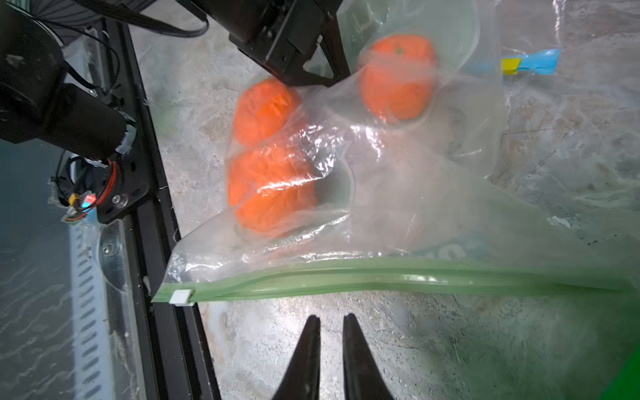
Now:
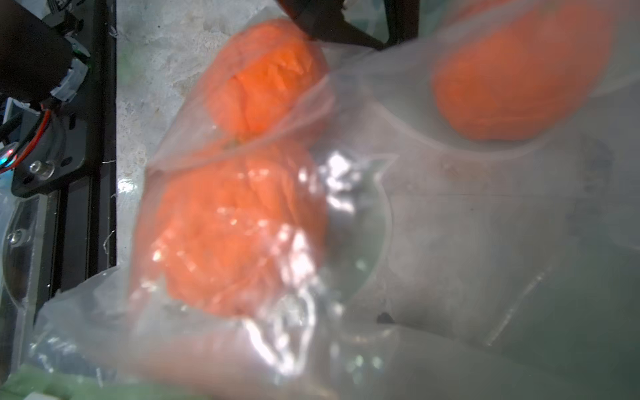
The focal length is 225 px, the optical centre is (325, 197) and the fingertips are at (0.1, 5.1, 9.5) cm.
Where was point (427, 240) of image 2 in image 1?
[375, 184]
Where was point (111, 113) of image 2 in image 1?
[157, 156]
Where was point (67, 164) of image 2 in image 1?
[136, 194]
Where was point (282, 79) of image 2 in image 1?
[278, 109]
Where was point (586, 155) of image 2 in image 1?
[452, 118]
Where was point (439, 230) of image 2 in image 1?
[381, 177]
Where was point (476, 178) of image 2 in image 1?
[397, 144]
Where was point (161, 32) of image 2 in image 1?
[181, 95]
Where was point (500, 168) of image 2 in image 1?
[409, 135]
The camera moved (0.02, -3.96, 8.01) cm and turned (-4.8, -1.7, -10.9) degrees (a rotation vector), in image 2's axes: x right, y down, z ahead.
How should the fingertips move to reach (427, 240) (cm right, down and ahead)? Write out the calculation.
Match in image 1: (375, 184)
Lens distortion: small
Without the rotation = (375, 184) rotated by (4.8, 1.7, 10.9) degrees = (386, 175)
Parallax in y = 175 − 240 = -65 px
Pixels from centre = 175 − 197 = -22 px
Depth = (focal length × move down − pixels from centre × move ahead) / parallax = (225 × (-3.96) − (-22) × 8.01) / (-65) = (-891 − (-176.22)) / (-65) = -714.78 / (-65) = 11.0 cm
Right of the camera = (x − centre x) × depth / focal length = (427 − 325) × 11.0 / 225 = 5.0 cm
Down from the camera = (y − centre y) × depth / focal length = (240 − 197) × 11.0 / 225 = 2.1 cm
From the fingertips = (right, down, depth) − fingertips = (5.0, 2.1, 11.0) − (0.1, 5.1, 9.5) = (4.9, -3.0, 1.5) cm
Is that point where the fingertips would close? no
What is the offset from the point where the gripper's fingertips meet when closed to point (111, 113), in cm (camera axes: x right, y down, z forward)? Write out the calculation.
Match in image 1: (157, 156)
Lens distortion: small
Without the rotation = (157, 156) rotated by (4.8, 1.7, 10.9) degrees = (176, 107)
Parallax in x = 176 − 111 = 65 px
Pixels from centre = 176 − 325 = -149 px
Depth = (focal length × move right − pixels from centre × move ahead) / parallax = (225 × 0.02 − (-149) × 8.01) / 65 = (4.5 − (-1193.49)) / 65 = 1197.99 / 65 = 18.4 cm
Right of the camera ≈ -17.6 cm
Down from the camera ≈ -6.4 cm
From the fingertips = (right, down, depth) − fingertips = (-17.6, -6.4, 18.4) − (0.1, 5.1, 9.5) = (-17.7, -11.5, 8.9) cm
Is that point where the fingertips would close? no
